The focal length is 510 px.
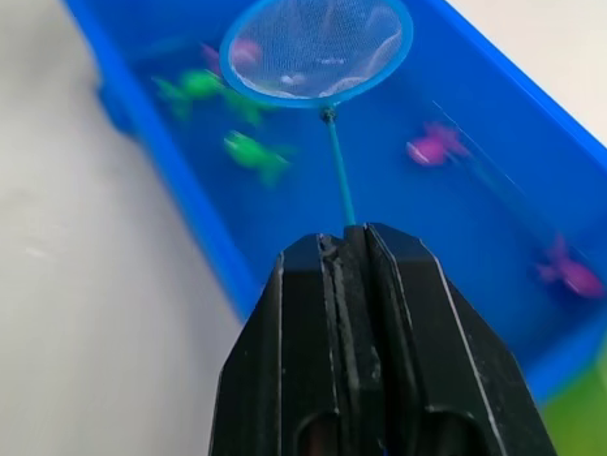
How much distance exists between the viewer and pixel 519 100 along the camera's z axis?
0.277 m

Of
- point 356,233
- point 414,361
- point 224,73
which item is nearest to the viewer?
point 414,361

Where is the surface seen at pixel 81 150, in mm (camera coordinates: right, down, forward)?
(-131, -46, 300)

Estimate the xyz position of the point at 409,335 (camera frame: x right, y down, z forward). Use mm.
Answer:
(13, 13, 63)

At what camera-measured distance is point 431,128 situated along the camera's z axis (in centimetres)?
31.9

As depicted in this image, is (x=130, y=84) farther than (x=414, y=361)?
Yes

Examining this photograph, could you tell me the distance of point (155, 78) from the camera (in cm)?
30.4

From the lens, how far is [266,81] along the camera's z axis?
19.1 centimetres

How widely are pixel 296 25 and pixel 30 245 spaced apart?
18.2 centimetres

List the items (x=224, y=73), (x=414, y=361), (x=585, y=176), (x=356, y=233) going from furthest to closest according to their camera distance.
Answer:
(x=585, y=176) → (x=224, y=73) → (x=356, y=233) → (x=414, y=361)

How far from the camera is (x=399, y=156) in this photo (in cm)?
30.8

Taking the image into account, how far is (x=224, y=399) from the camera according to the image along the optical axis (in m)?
0.062

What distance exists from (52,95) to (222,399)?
1.031 feet

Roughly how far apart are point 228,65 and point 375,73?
0.055m

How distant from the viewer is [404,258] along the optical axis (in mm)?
75

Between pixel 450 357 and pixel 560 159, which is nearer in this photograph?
pixel 450 357

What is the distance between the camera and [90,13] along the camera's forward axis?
0.261 m

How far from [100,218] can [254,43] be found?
0.141m

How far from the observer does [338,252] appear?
0.079 m

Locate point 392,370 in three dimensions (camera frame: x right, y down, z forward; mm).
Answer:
(11, 18, 64)

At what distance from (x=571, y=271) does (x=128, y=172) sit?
0.835 ft
